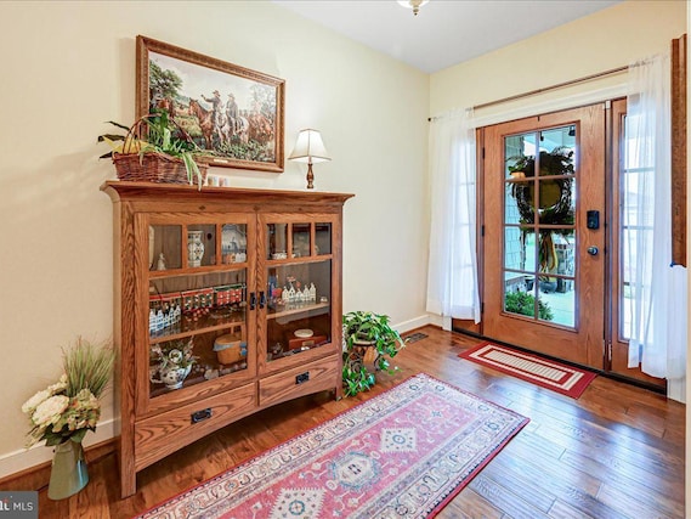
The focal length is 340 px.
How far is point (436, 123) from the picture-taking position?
358 centimetres

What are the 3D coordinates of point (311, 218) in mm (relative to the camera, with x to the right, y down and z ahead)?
(-212, -254, 2090)

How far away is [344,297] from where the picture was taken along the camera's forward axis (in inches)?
118

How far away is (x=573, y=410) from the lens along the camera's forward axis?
7.15 feet

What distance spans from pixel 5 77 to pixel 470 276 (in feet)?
11.5

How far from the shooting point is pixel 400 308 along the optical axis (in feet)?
11.6

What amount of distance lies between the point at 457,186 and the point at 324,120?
1481mm

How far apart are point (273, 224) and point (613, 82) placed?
269 cm

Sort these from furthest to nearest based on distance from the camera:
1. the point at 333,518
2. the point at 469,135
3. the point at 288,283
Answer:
the point at 469,135
the point at 288,283
the point at 333,518

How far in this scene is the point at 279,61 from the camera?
247 centimetres

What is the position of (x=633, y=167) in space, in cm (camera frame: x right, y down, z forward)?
(203, -65, 242)

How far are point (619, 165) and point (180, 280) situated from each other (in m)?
3.07

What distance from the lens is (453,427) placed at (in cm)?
199

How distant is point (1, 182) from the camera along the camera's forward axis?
61.0 inches

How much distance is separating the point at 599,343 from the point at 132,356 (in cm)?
317

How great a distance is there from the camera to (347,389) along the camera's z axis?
7.72 feet

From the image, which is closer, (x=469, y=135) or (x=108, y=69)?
(x=108, y=69)

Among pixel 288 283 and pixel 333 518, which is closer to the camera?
pixel 333 518

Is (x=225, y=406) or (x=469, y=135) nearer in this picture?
(x=225, y=406)

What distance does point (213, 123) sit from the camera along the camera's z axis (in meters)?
2.15

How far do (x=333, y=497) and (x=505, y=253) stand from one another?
8.57 ft

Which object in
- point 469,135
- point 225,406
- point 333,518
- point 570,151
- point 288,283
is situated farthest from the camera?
point 469,135

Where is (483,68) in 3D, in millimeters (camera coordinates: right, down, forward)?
(1311, -1809, 3236)
